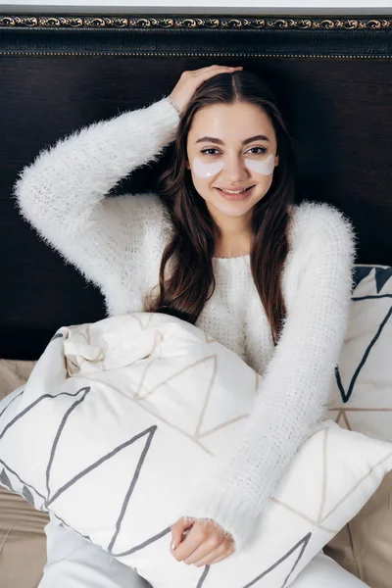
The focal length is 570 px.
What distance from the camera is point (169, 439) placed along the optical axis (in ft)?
3.13

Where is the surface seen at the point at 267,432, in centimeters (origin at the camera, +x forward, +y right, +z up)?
(98, 12, -24)

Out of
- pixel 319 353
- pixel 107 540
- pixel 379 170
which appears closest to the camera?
pixel 107 540

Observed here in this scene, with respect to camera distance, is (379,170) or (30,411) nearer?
(30,411)

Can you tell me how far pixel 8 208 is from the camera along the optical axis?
137cm

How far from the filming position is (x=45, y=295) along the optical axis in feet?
4.86

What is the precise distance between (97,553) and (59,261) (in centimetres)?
72

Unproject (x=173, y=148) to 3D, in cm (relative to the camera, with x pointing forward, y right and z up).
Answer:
(126, -5, 33)

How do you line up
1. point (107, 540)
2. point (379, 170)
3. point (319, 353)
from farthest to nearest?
point (379, 170) → point (319, 353) → point (107, 540)

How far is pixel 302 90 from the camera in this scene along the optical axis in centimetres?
123

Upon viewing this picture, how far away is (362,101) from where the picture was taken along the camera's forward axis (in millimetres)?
1249

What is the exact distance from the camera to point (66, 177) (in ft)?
3.77

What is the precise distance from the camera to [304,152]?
51.4 inches

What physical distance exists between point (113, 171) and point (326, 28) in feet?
1.73

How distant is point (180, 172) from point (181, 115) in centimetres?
12

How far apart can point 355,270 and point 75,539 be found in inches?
33.4

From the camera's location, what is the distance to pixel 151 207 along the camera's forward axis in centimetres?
128

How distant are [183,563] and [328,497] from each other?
0.26m

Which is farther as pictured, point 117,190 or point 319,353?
point 117,190

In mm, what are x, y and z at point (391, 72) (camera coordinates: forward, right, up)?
(1219, 422, 479)

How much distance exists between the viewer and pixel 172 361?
41.2 inches

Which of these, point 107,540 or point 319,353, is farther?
point 319,353

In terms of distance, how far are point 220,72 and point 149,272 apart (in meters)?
0.46
